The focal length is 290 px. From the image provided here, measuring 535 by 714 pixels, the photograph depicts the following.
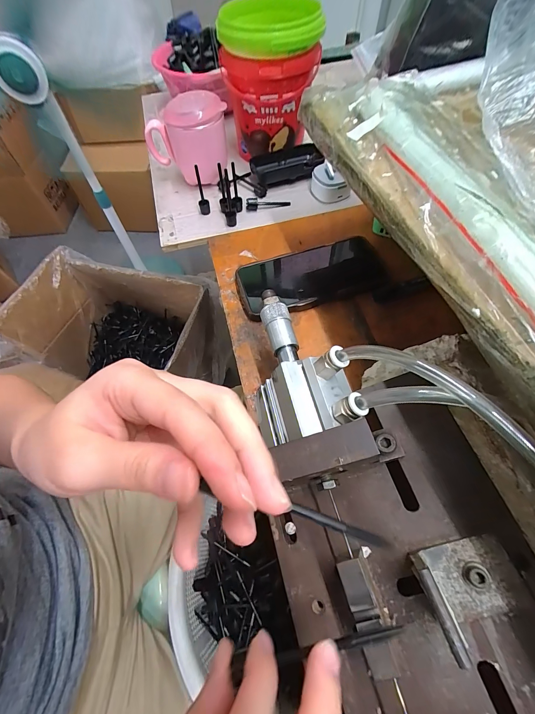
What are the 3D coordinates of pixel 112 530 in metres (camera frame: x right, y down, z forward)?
(-0.187, 0.209, 0.337)

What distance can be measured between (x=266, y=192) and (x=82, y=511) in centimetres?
48.2

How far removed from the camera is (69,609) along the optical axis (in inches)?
10.12

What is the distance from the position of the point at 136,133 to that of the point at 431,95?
1445 millimetres

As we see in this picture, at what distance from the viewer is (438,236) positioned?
0.170 m

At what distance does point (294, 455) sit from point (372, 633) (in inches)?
3.53

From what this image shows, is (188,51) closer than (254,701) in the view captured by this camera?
No

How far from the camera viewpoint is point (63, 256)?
2.562ft

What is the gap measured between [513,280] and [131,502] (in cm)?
42.5

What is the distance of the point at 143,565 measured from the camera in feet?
1.161

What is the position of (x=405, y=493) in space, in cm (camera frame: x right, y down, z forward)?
(9.2, 9.1, 19.5)

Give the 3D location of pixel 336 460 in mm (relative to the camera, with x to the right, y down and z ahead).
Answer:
(35, 54, 151)

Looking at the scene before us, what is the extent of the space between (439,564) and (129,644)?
0.363 m

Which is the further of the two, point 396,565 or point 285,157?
point 285,157

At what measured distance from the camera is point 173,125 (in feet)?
1.246

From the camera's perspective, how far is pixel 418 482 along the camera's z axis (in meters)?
0.196

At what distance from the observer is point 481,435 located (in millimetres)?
208

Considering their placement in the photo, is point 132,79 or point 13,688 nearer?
point 13,688

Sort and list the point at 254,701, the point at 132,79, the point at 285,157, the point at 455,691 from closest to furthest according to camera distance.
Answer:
the point at 254,701 → the point at 455,691 → the point at 285,157 → the point at 132,79

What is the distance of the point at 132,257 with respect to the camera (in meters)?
1.262

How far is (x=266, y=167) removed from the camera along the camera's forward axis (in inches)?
17.86

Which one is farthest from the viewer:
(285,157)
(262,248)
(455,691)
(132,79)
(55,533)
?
(132,79)

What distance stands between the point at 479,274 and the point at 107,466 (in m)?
0.191
